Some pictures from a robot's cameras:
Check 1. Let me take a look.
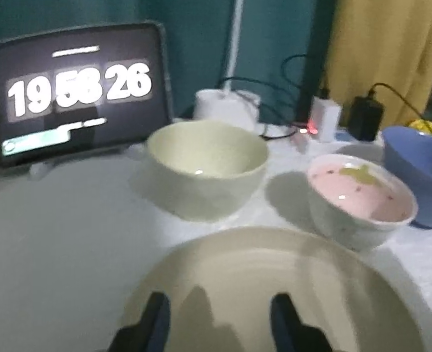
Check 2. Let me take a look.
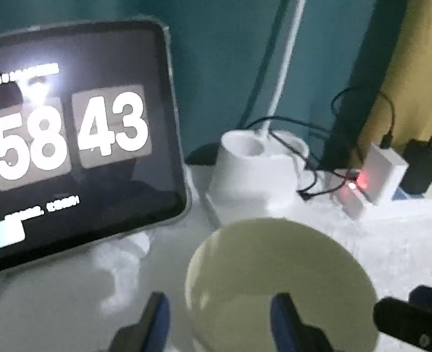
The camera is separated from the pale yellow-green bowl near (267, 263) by 20.8 cm.
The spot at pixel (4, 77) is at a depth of 17.9 cm.
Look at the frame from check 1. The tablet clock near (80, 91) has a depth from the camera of 36.2 cm.
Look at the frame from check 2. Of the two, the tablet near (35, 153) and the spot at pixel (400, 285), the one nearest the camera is the tablet near (35, 153).
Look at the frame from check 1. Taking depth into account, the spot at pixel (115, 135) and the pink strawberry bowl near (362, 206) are 31.6 cm apart.
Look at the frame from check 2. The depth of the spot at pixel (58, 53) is 20.0 cm.
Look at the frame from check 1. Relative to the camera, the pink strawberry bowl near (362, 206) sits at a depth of 32.4 cm.
